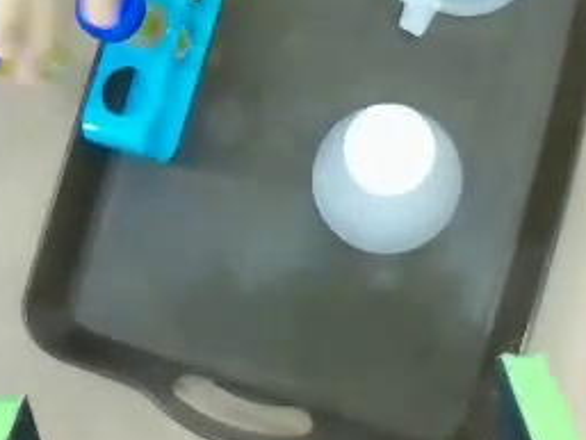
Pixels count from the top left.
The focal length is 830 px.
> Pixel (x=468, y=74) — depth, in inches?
Approx. 19.0 inches.
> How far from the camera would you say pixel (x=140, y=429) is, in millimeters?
Approx. 497 millimeters.
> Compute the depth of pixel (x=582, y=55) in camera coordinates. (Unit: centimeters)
Approx. 45.7 centimeters.
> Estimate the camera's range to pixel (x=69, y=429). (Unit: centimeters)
Approx. 50.2 centimeters.
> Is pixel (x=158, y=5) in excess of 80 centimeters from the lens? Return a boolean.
False
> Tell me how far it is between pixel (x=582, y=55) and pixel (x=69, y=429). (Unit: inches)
Approx. 15.2 inches.
